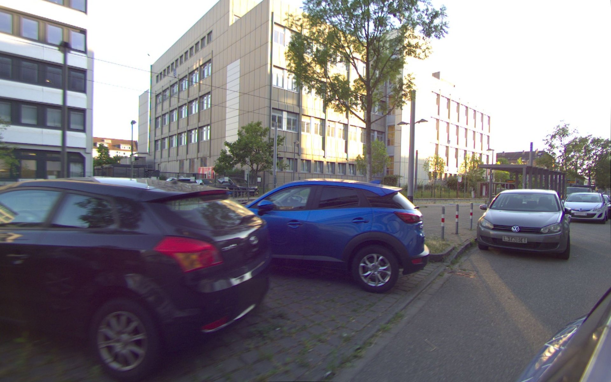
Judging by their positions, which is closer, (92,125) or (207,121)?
(92,125)

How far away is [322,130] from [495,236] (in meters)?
34.7

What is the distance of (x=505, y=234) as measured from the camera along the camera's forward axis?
6.94 m

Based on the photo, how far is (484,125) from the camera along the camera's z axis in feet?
245

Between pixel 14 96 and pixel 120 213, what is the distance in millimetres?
29528

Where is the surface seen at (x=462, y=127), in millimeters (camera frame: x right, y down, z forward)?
(34387, -12278, 67310)

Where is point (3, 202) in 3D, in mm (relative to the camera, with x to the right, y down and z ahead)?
(-2669, 136, 2835)

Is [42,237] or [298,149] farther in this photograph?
[298,149]

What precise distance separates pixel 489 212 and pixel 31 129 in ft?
100.0

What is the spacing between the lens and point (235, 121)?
40.3m

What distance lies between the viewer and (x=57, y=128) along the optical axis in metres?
25.3

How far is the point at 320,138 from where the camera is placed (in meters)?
40.4

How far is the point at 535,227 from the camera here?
260 inches

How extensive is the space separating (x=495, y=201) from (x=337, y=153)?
34.3m

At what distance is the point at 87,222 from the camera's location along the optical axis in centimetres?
259

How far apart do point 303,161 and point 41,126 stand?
82.4ft

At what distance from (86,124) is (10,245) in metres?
28.9

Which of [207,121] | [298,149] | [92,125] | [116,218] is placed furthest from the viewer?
[207,121]

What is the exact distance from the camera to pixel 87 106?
26373 millimetres

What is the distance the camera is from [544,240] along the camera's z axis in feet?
21.4

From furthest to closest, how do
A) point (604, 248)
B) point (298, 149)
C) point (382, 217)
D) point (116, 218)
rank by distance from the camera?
point (298, 149), point (604, 248), point (382, 217), point (116, 218)

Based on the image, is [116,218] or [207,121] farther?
[207,121]

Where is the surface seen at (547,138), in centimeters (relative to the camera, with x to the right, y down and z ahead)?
(2062, -394, 2644)
